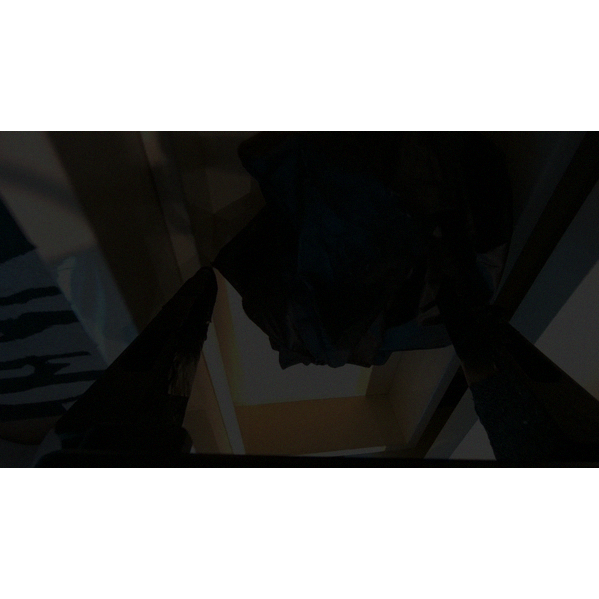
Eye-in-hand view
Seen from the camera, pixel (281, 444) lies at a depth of 32 cm.
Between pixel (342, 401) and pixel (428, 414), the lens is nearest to pixel (428, 414).
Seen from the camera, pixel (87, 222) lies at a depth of 9 cm.
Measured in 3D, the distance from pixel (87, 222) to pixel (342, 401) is 34 cm.
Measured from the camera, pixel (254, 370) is 33 cm away.
